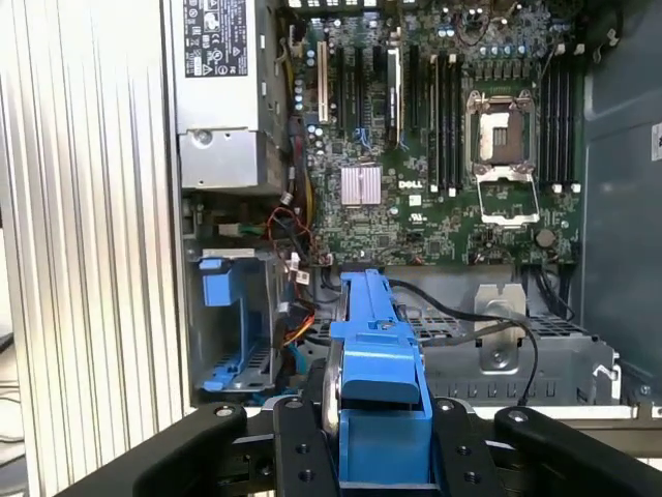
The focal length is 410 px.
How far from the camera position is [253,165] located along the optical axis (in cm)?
32.4

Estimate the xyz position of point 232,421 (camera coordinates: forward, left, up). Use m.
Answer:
(0.095, 0.024, -0.040)

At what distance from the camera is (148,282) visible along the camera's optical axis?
0.51 meters

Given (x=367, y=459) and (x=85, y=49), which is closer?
(x=367, y=459)

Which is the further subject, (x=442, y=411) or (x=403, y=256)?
(x=403, y=256)

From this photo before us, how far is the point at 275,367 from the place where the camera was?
0.36m

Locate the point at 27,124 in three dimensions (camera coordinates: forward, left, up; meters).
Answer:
(0.498, 0.379, 0.156)

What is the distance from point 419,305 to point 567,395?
17.2cm

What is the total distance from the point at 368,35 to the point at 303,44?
7.4cm

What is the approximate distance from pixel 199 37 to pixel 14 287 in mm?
430

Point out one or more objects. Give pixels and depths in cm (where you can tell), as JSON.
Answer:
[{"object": "motherboard", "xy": [445, 136], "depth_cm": 45.5}, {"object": "black cables", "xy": [462, 314]}]

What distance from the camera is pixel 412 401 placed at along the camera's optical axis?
0.309 feet

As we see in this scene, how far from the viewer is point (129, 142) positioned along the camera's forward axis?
494 mm

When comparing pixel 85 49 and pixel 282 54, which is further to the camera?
pixel 85 49

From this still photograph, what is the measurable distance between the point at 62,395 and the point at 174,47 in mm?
471

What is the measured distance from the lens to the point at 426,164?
1.512ft

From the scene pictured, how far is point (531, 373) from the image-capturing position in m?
0.39

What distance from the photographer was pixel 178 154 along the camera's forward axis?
0.33 metres
